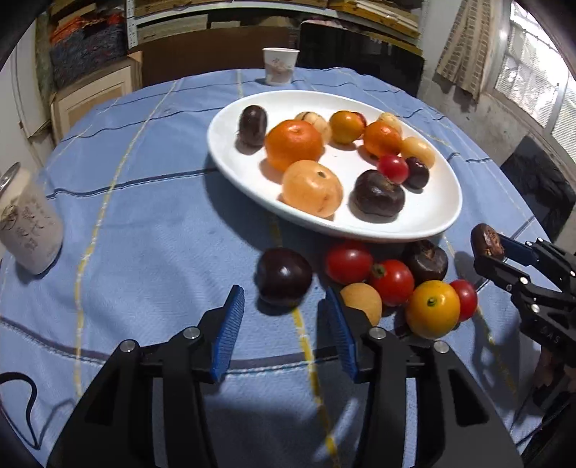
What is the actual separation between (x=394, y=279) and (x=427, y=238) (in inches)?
1.47

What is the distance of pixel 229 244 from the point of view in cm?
14.8

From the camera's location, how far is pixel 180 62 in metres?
0.797

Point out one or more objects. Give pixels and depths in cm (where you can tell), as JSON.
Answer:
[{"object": "paper cup", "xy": [280, 67], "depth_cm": 34.3}, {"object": "yellow tomato", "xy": [434, 310], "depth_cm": 9.7}, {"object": "drink can", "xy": [29, 230]}, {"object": "dark plum", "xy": [283, 275], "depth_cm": 11.1}, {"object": "white plate", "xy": [432, 230], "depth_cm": 12.1}, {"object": "tan fruit", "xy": [362, 301], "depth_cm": 10.1}]

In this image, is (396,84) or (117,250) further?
(396,84)

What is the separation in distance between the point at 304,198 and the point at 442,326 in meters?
0.114

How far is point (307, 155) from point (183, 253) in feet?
0.376

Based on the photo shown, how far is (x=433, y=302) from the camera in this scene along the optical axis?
9.9 cm

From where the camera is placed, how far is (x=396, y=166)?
0.574 feet

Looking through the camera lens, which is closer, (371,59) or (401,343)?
(401,343)

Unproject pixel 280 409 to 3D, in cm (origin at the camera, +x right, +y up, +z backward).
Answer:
(-0.2, -8.9, -9.0)

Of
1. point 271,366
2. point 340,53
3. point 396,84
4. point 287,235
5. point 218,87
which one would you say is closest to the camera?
point 271,366

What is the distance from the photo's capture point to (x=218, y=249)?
14.5 cm

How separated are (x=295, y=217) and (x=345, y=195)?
0.250 feet

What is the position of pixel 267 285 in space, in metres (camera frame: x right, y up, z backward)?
(-0.009, -0.024, -0.111)

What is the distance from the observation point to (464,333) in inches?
4.60

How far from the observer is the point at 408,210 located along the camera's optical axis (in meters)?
0.176

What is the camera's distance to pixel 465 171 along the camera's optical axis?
0.777 ft
